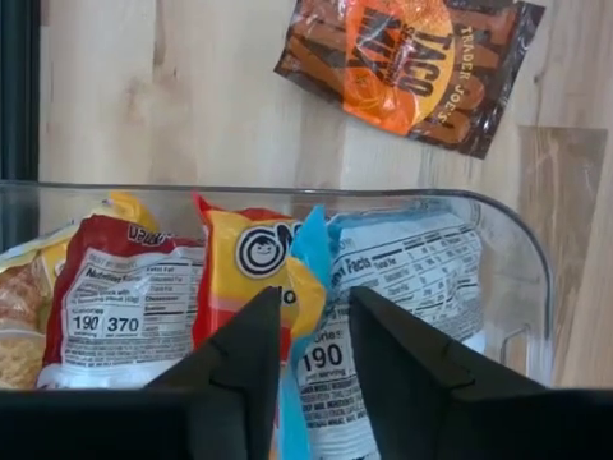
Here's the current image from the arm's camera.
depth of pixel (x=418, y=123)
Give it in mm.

About 232 mm.

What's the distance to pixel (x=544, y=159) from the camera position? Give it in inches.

It's roughly 8.8 in from the lens.

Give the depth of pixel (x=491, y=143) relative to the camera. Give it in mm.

The depth is 228 mm.

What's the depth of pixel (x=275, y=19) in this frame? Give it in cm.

24.8 cm from the camera.

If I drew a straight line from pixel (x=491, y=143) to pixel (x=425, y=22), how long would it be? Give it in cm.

They're about 7.4 cm apart.

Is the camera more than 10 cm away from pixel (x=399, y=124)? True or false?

True

